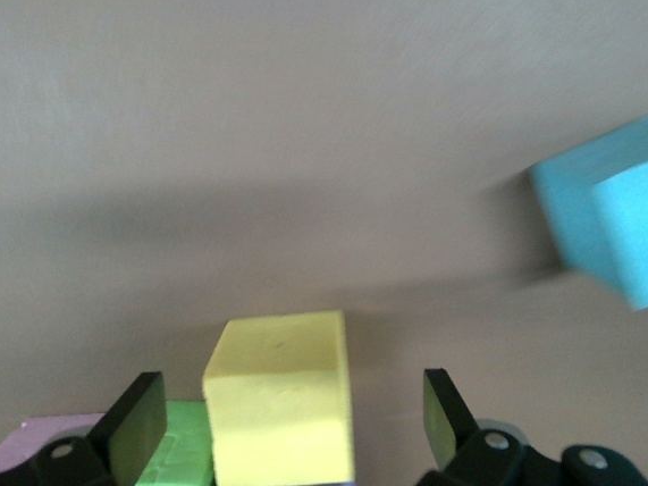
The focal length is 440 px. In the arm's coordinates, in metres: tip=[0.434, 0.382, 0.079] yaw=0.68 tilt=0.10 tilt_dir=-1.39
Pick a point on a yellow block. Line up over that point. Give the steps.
Yellow block: at (275, 383)
Where the gripper would land: (310, 292)
Offset right in the picture: about -0.011 m
Offset up in the picture: about -0.014 m
Picture right, in the arm's axes = (cos(yaw), sin(yaw)) = (cos(0.68), sin(0.68)) = (0.778, 0.629)
Picture up, in the arm's axes = (-sin(yaw), cos(yaw)) = (-0.629, 0.778)
Move = offset right * picture right + offset up * picture up = -0.011 * (0.778, 0.629) + (-0.014) * (-0.629, 0.778) = (0.000, -0.018) m
Target = tip + move = (0.434, 0.382) + (0.000, -0.018) = (0.434, 0.364) m
Length of the move = sqrt(0.000^2 + (-0.018)^2) = 0.018 m
Lined up to begin with (within 0.02 m)? 0.018 < 0.02, so yes
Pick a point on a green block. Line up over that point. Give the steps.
Green block: at (179, 462)
Where the gripper would land: (310, 292)
Offset right in the picture: about -0.061 m
Offset up in the picture: about -0.066 m
Picture right, in the arm's axes = (cos(yaw), sin(yaw)) = (cos(0.68), sin(0.68)) = (0.778, 0.629)
Picture up, in the arm's axes = (-sin(yaw), cos(yaw)) = (-0.629, 0.778)
Move = offset right * picture right + offset up * picture up = -0.061 * (0.778, 0.629) + (-0.066) * (-0.629, 0.778) = (-0.006, -0.090) m
Target = tip + move = (0.434, 0.382) + (-0.006, -0.090) = (0.428, 0.292) m
Length of the move = sqrt((-0.006)^2 + (-0.090)^2) = 0.090 m
Lined up to begin with (within 0.02 m)? 0.090 >= 0.02, so no
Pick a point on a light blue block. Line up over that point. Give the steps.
Light blue block: at (611, 193)
Where the gripper would land: (310, 292)
Offset right in the picture: about 0.126 m
Offset up in the picture: about 0.063 m
Picture right, in the arm's axes = (cos(yaw), sin(yaw)) = (cos(0.68), sin(0.68)) = (0.778, 0.629)
Picture up, in the arm's axes = (-sin(yaw), cos(yaw)) = (-0.629, 0.778)
Move = offset right * picture right + offset up * picture up = 0.126 * (0.778, 0.629) + 0.063 * (-0.629, 0.778) = (0.058, 0.128) m
Target = tip + move = (0.434, 0.382) + (0.058, 0.128) = (0.492, 0.510) m
Length of the move = sqrt(0.058^2 + 0.128^2) = 0.141 m
Lined up to begin with (within 0.02 m)? 0.141 >= 0.02, so no
